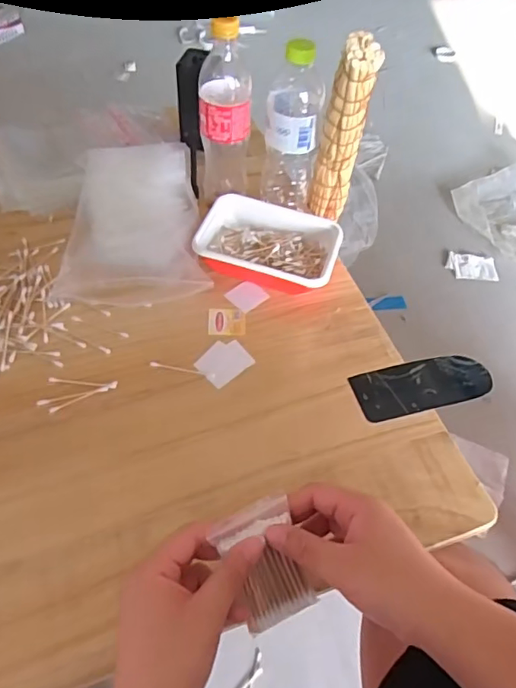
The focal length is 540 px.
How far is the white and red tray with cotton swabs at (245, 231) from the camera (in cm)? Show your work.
Endpoints: (199, 226), (335, 264)
True size ≈ 17.5 cm
Apparent size = √((335 − 199)² + (264 − 226)²) = 141 px
Distance = focal length × true size / apparent size = 540 × 17.5 / 141 = 67.0 cm
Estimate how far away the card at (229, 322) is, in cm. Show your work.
Endpoints: (207, 322), (245, 322)
True size ≈ 4.4 cm
Apparent size = 245 − 207 = 38 px
Distance = focal length × true size / apparent size = 540 × 4.4 / 38 = 62.5 cm
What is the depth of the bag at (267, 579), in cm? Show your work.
Endpoints: (243, 508), (292, 615)
True size ≈ 8.7 cm
Apparent size = √((292 − 243)² + (615 − 508)²) = 118 px
Distance = focal length × true size / apparent size = 540 × 8.7 / 118 = 39.8 cm
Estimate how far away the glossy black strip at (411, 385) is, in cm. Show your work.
Endpoints: (357, 401), (487, 370)
True size ≈ 14.6 cm
Apparent size = √((487 − 357)² + (401 − 370)²) = 134 px
Distance = focal length × true size / apparent size = 540 × 14.6 / 134 = 58.8 cm
